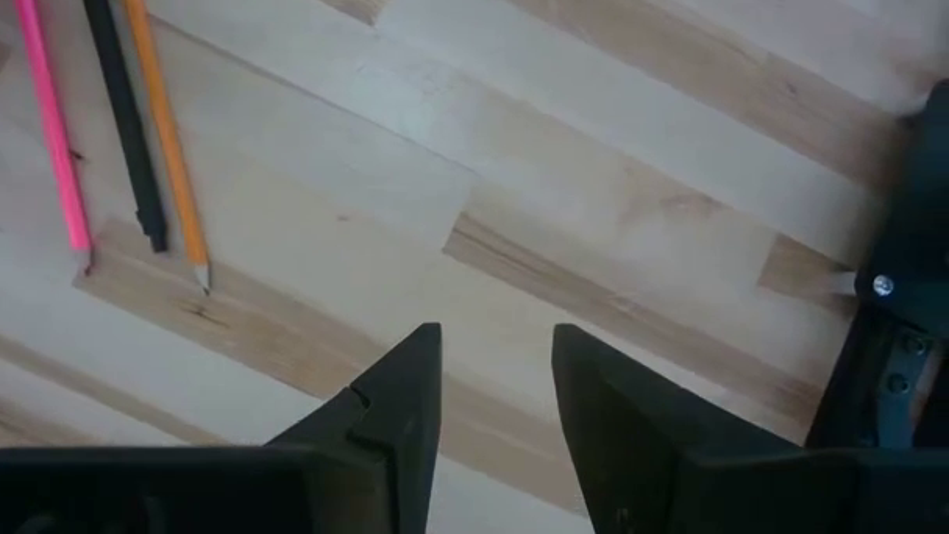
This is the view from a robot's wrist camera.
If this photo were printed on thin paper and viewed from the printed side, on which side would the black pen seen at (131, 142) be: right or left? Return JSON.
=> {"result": "left"}
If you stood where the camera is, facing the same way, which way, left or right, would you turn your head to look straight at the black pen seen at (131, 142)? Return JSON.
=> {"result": "left"}
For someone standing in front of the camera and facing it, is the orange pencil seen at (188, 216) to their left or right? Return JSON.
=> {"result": "right"}
